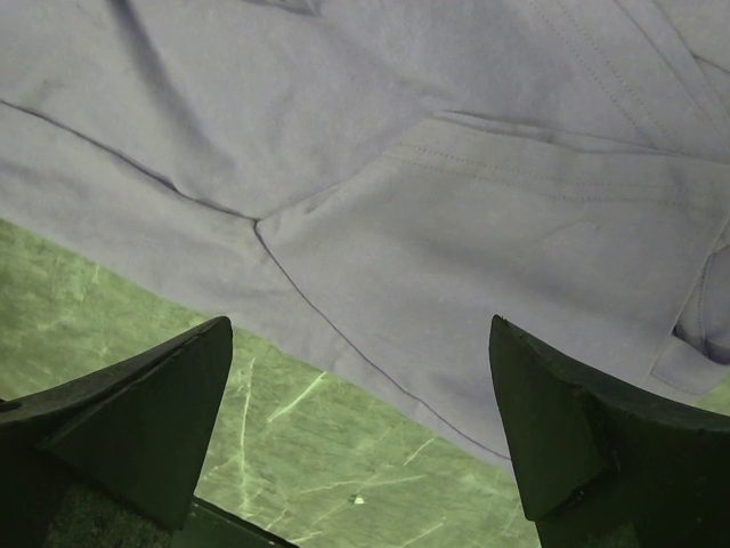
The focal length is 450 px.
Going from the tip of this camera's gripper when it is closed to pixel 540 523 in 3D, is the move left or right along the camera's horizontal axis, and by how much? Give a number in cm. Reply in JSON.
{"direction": "right", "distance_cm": 4.3}

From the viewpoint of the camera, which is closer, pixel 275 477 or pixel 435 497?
pixel 435 497

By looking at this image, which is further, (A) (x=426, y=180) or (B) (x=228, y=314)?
(B) (x=228, y=314)

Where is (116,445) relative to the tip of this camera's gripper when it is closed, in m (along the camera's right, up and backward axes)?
(-0.043, -0.014, 0.065)

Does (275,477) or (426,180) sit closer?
(426,180)

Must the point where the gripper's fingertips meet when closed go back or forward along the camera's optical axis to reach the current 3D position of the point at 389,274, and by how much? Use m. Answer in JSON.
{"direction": "forward", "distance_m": 0.086}

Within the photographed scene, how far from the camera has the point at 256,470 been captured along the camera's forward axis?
1.046ft

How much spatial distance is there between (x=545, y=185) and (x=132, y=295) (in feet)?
0.835

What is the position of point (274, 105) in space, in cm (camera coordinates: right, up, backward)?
(-4.9, 8.2, -22.0)

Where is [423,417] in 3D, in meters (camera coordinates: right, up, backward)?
(0.029, -0.086, -0.264)

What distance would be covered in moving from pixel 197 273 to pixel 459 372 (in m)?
0.162

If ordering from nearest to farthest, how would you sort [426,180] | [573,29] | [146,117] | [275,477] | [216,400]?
1. [216,400]
2. [573,29]
3. [426,180]
4. [146,117]
5. [275,477]

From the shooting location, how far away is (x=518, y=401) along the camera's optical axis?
117 mm

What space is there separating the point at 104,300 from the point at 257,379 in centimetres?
11.6

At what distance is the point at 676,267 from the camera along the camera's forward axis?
7.95 inches

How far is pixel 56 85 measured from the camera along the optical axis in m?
0.245

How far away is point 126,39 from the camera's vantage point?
0.736 feet

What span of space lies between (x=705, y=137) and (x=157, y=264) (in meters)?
0.284

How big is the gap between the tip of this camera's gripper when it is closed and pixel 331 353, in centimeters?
11.8

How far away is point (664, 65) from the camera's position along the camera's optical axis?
0.175 metres

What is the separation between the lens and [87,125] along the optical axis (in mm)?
250

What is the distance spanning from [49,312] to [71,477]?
0.302 m

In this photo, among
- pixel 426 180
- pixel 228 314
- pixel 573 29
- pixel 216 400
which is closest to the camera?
pixel 216 400

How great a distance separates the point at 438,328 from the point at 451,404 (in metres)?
0.049

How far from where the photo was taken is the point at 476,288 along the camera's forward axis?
0.228 m

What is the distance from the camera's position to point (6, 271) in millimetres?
310

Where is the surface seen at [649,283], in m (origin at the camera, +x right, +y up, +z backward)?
(0.128, -0.006, -0.207)
